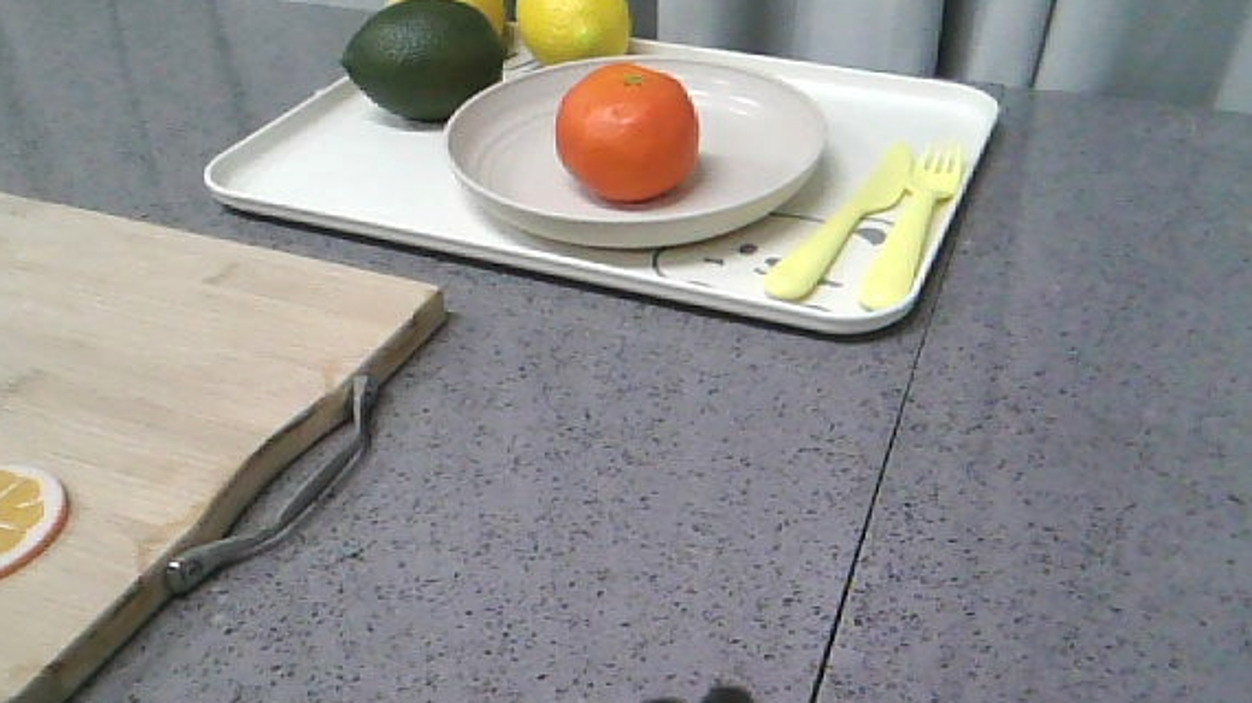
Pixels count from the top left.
the orange near (629,121) width across (mm) = 69
far object the white tray vs the orange near (629,121) = white tray
the off-white plate distance to camera (mm) = 617
